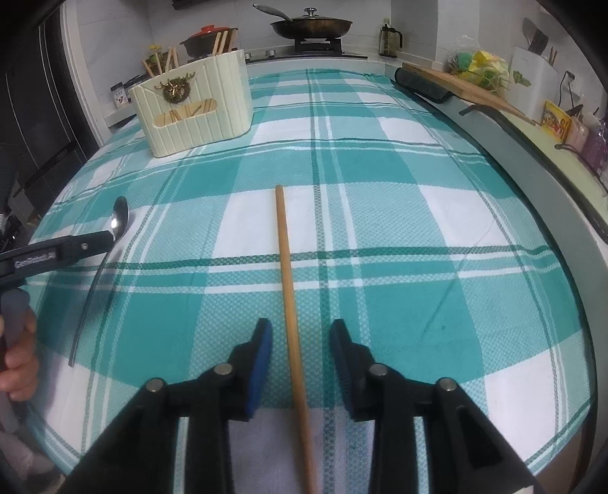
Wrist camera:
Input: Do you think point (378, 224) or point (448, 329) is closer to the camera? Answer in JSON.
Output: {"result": "point (448, 329)"}
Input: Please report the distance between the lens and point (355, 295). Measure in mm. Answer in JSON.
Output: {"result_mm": 139}
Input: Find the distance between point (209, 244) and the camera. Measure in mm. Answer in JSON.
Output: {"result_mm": 170}
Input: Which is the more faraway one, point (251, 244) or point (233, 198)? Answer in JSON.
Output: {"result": "point (233, 198)"}
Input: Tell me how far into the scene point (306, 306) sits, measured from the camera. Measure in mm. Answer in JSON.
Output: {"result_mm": 137}
